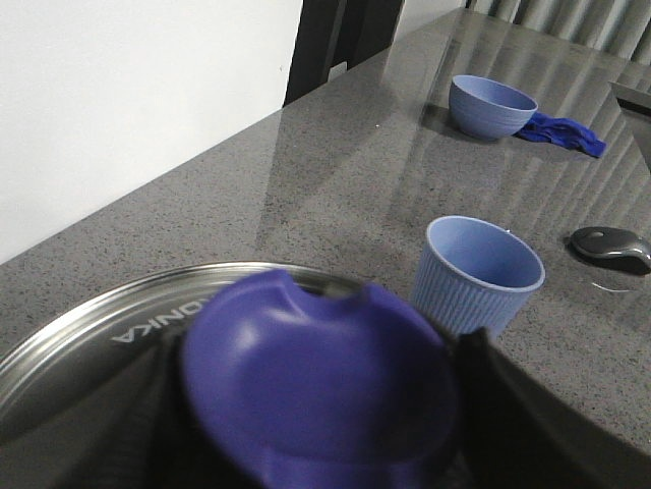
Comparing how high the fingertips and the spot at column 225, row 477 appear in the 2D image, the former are higher.
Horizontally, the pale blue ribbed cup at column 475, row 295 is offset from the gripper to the right.
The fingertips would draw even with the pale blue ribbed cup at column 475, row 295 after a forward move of 19 cm.
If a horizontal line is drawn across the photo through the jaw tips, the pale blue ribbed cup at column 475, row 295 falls above it.
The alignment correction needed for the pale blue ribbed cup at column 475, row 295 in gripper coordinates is 10 cm to the right and 9 cm down.
